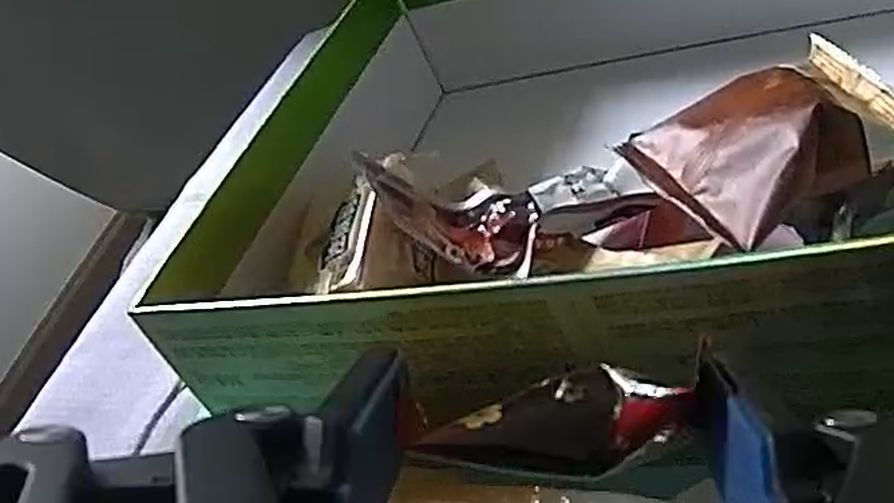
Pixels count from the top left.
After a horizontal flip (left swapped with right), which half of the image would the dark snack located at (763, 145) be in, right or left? left
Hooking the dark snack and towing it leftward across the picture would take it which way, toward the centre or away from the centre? toward the centre
